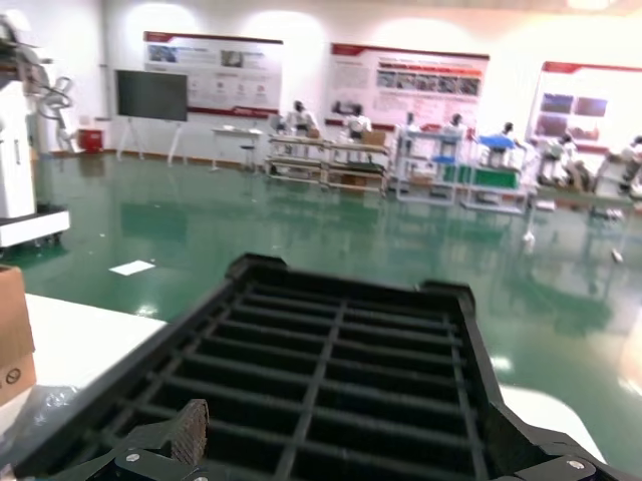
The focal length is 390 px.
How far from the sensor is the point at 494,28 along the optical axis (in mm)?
5682

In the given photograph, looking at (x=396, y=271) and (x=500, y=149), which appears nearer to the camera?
(x=396, y=271)

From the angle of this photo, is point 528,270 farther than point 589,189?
No

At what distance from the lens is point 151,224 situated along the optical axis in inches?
146.79

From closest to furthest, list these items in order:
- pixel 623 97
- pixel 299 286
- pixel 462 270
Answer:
pixel 299 286
pixel 462 270
pixel 623 97

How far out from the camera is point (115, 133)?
677.7 cm

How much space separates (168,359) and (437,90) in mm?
6450

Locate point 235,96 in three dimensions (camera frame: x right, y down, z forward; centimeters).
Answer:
(-147.1, -245.6, 655.9)

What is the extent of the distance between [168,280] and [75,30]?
18.416 feet

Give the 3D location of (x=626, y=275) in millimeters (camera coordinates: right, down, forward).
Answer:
(2876, 303, 3684)

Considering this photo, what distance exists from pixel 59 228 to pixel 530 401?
3.380m

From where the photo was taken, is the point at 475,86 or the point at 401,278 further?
the point at 475,86

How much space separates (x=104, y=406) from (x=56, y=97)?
123.35 inches

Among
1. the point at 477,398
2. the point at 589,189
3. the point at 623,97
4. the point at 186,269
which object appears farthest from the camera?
the point at 623,97

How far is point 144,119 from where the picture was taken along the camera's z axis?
22.043ft

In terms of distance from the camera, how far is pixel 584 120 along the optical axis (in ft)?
18.333

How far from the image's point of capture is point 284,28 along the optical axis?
6.227m

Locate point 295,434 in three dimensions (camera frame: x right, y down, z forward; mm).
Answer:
(-22, 152, 311)

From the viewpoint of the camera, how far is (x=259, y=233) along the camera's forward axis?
377.6 cm

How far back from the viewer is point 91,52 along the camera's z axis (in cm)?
626.3

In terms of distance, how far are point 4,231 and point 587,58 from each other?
276.26 inches

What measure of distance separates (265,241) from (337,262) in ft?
2.455

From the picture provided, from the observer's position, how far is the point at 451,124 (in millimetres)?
6062
